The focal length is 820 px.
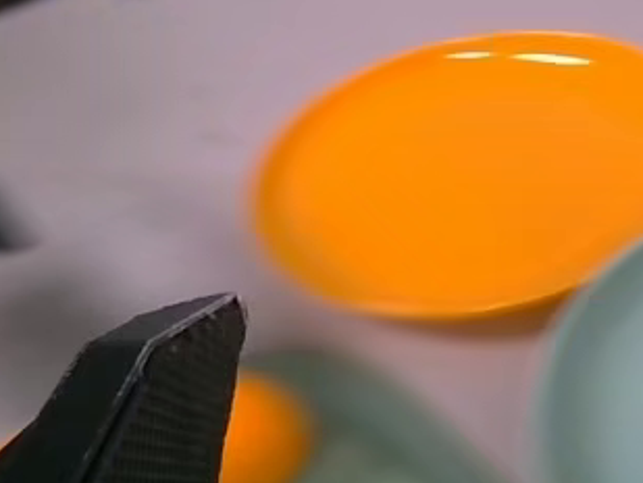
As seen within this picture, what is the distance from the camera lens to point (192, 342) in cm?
8.7

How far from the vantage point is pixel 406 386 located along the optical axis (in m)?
0.271

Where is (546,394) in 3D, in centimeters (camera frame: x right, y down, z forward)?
(6.4, 4.3, 22.6)

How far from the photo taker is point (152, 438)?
7.6 centimetres

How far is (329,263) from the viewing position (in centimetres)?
32.7

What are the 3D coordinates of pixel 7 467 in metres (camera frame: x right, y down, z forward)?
(-0.024, 0.017, 0.067)

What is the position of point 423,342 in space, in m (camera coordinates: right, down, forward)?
(0.036, 0.035, 0.284)

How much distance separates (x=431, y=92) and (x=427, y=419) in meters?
0.203

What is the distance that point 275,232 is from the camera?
1.117 feet

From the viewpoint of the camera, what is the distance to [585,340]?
0.245 m

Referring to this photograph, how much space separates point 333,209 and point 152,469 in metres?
0.286

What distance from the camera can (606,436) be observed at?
0.227 meters

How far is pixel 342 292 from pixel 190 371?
22.2cm

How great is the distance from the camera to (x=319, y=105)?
0.412 metres

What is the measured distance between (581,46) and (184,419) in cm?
35.1

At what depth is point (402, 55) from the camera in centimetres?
42.7
